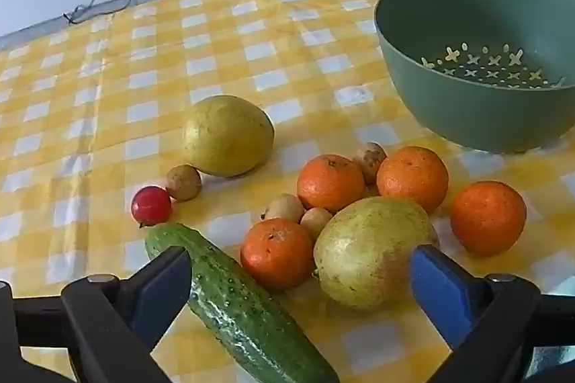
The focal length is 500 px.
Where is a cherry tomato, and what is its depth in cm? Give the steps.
Position in the image: (150, 207)
Endpoints: (130, 212), (170, 199)
Size in the image = sqrt((170 - 130)^2 + (212 - 199)^2) = 42 px
Physical size: about 3.0 cm
Depth = focal length * physical size / size in the image = 500 * 3.0 / 42 = 35.7 cm
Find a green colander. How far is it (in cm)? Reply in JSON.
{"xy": [497, 58], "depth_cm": 44.9}
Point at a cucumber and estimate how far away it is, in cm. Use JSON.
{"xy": [254, 328], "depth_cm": 23.9}
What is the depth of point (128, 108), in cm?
46.2
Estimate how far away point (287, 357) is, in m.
0.226
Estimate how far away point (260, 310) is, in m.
0.247
